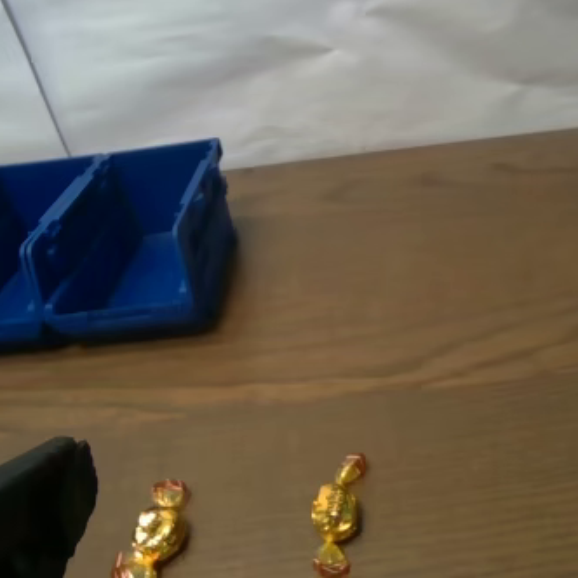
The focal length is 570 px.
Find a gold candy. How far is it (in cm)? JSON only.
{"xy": [162, 526], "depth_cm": 25.9}
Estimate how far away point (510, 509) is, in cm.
26.0
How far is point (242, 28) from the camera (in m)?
0.516
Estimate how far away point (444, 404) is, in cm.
31.4
